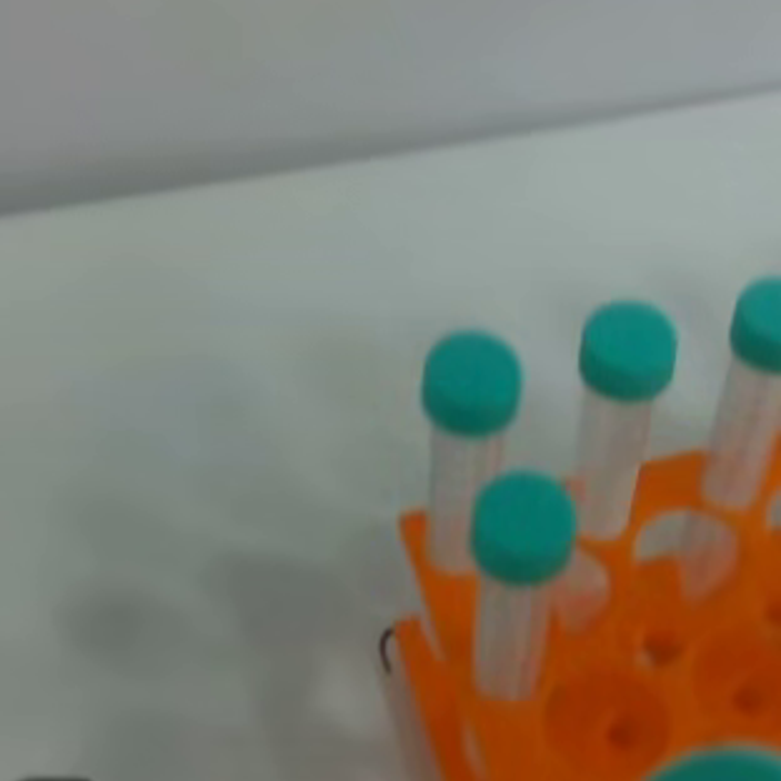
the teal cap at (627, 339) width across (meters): 0.020
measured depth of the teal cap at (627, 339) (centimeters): 32.4
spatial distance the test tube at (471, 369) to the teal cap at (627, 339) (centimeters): 3.5
